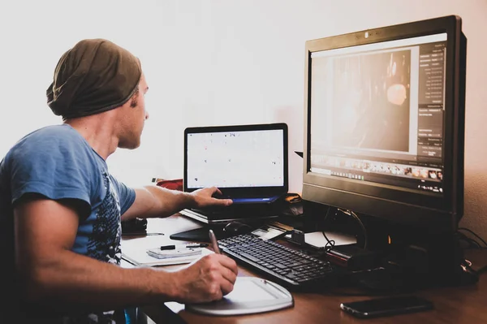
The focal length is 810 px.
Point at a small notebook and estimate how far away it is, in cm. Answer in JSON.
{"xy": [156, 261], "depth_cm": 180.2}
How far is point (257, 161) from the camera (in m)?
2.309
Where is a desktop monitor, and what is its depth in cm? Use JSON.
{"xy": [388, 123], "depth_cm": 164.2}
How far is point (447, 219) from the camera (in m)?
1.515
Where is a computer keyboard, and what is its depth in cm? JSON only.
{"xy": [278, 261], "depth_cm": 172.3}
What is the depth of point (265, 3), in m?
2.584
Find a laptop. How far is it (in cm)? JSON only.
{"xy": [237, 168], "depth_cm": 232.0}
